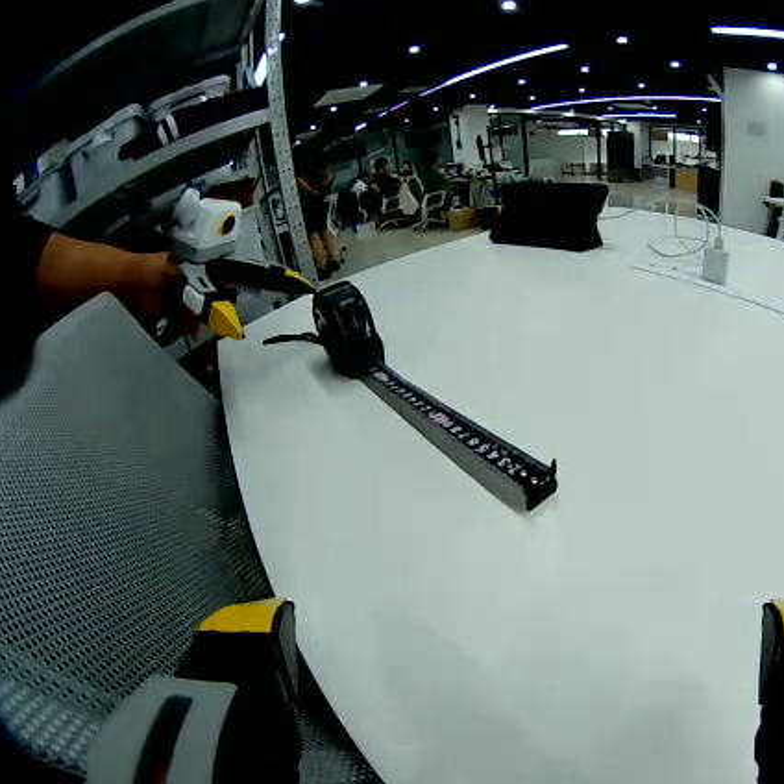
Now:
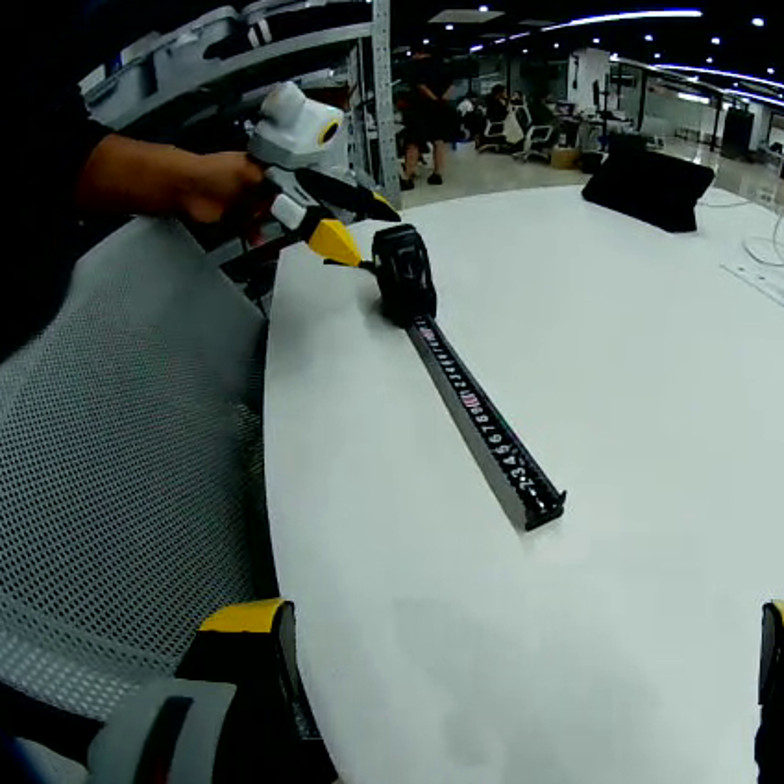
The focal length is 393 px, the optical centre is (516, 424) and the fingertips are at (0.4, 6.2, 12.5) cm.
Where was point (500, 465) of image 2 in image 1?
[486, 460]
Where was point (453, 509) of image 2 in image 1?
[449, 511]
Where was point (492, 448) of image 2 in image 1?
[474, 449]
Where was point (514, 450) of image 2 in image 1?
[495, 445]
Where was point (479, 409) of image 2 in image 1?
[450, 422]
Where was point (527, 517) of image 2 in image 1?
[526, 495]
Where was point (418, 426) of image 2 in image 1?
[392, 452]
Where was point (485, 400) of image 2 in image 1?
[453, 414]
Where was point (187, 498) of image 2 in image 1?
[174, 565]
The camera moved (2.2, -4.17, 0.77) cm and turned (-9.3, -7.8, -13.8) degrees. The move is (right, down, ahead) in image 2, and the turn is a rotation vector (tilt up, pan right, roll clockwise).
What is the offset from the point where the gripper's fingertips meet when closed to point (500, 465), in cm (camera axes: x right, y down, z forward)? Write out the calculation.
In image 1: (486, 460)
Lens distortion: small
Without the rotation = (486, 460) rotated by (9.3, 7.8, 13.8) degrees = (539, 395)
Shift in y = 395 - 465 = -70 px
Pixels from centre = 395 - 424 = -29 px
Depth = (focal length × move down - pixels from centre × move ahead) / shift = (393 × (-4.17) - (-29) × 0.77) / (-70) = (-1638.81 - (-22.33)) / (-70) = -1616.48 / (-70) = 23.1 cm
Right of the camera = (x - centre x) × depth / focal length = (500 - 516) × 23.1 / 393 = -0.9 cm
Down from the camera = (y - centre y) × depth / focal length = (465 - 424) × 23.1 / 393 = 2.4 cm
From the fingertips = (right, down, depth) - fingertips = (-0.9, 2.4, 23.1) - (0.4, 6.2, 12.5) = (-1.3, -3.8, 10.6) cm
Would the fingertips close on that exact spot? no
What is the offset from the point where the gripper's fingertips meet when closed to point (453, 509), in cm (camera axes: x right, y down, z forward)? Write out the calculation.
In image 1: (449, 511)
Lens distortion: small
Without the rotation = (449, 511) rotated by (9.3, 7.8, 13.8) degrees = (493, 434)
Shift in y = 434 - 509 = -75 px
Pixels from centre = 434 - 424 = 10 px
Depth = (focal length × move down - pixels from centre × move ahead) / shift = (393 × (-4.17) - 10 × 0.77) / (-75) = (-1638.81 - 7.7) / (-75) = -1646.51 / (-75) = 22.0 cm
Right of the camera ≈ -3.6 cm
Down from the camera ≈ 4.9 cm
From the fingertips = (right, down, depth) - fingertips = (-3.6, 4.9, 22.0) - (0.4, 6.2, 12.5) = (-4.0, -1.3, 9.5) cm
Would the fingertips close on that exact spot? no
